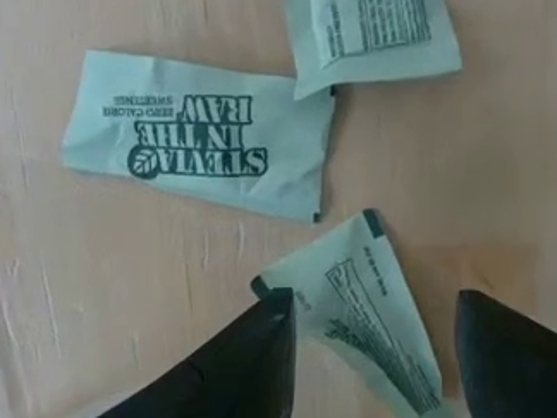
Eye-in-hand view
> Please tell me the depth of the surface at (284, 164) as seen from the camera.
12.7 cm.
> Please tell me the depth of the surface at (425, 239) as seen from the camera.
12.7 cm.
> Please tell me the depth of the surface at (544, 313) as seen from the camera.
12.4 cm.
